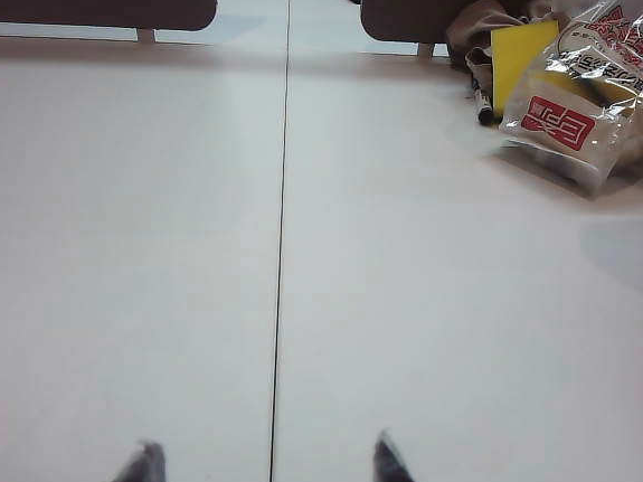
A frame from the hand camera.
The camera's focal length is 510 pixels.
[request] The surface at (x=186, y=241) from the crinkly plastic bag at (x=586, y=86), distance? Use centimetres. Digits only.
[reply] 36.3
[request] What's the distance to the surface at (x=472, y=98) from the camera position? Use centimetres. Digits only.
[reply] 63.0
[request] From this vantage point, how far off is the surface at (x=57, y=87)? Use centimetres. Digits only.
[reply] 57.2
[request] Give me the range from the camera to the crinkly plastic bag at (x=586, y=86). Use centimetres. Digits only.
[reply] 44.6
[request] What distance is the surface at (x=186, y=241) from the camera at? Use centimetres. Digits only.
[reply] 35.3
